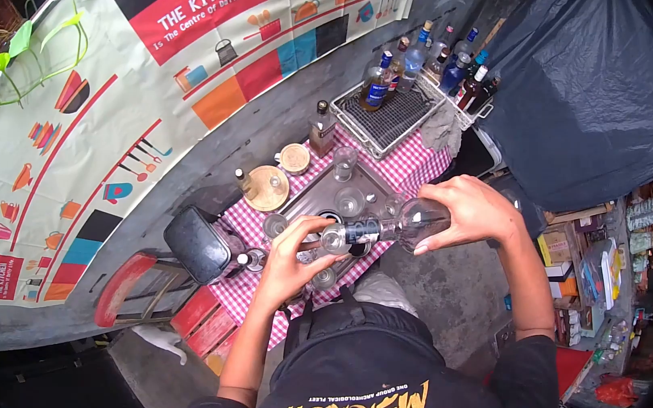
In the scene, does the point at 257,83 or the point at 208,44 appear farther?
the point at 257,83

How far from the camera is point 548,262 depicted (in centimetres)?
110.8

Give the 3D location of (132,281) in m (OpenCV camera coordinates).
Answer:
(-0.684, 0.284, 0.648)

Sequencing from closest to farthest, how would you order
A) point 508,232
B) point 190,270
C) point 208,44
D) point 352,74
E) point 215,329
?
1. point 508,232
2. point 208,44
3. point 190,270
4. point 352,74
5. point 215,329

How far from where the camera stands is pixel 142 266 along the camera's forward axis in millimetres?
647

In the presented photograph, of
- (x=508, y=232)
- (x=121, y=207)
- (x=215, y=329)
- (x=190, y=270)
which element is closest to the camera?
(x=508, y=232)

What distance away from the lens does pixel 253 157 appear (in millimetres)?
764

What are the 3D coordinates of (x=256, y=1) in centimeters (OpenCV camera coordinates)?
(-11.8, -34.4, 30.4)

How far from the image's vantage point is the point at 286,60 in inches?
19.48

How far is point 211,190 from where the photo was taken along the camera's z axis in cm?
73.1

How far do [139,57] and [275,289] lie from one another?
16.07 inches

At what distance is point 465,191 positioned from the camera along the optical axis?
11.84 inches

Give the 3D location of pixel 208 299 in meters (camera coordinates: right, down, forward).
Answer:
(-0.559, 0.463, 1.028)

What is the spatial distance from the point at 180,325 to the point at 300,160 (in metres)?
1.030

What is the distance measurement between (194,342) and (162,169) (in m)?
0.964

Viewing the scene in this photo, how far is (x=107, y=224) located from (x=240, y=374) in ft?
1.526

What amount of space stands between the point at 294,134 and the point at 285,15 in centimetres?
47.3

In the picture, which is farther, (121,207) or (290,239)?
(121,207)

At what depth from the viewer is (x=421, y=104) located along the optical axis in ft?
3.030

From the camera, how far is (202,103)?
42.5 centimetres

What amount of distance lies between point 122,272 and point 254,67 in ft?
2.449

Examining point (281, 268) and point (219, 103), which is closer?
point (281, 268)

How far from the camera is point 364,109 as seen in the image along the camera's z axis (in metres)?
0.889
